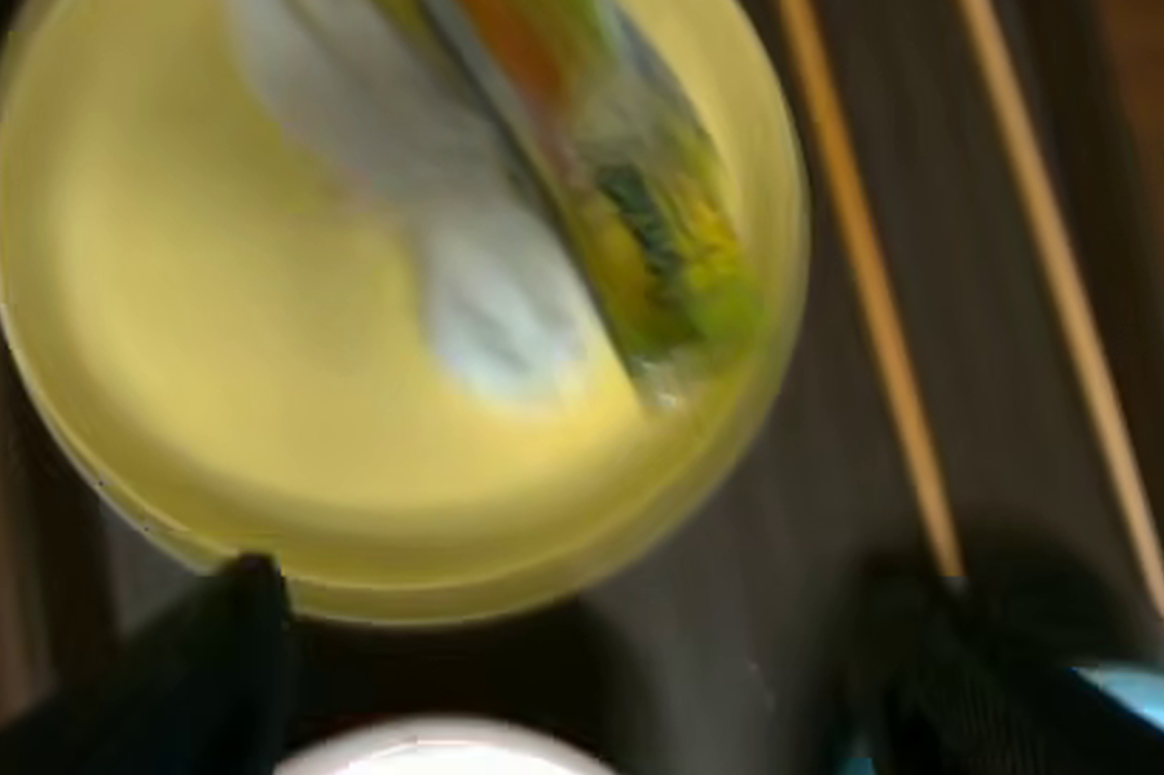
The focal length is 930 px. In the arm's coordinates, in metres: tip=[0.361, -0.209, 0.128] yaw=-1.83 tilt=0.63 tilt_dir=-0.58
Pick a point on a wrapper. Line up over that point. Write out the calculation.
Wrapper: at (569, 117)
Where the gripper would land: (431, 480)
Error right in the image ≈ 0.028 m
Error up in the image ≈ 0.086 m
Image right, in the arm's axes = (cos(yaw), sin(yaw)) = (cos(-1.83), sin(-1.83)) = (-0.256, -0.967)
Image up, in the arm's axes = (-sin(yaw), cos(yaw)) = (0.967, -0.256)
Move = error right × image right + error up × image up = 0.028 × (-0.256, -0.967) + 0.086 × (0.967, -0.256) = (0.076, -0.049) m
New position = tip + move = (0.361, -0.209) + (0.076, -0.049) = (0.437, -0.258) m
Distance to move = √(0.076² + (-0.049)²) = 0.090 m
Lined up to begin with (within 0.02 m)? 0.090 ≥ 0.02, so no
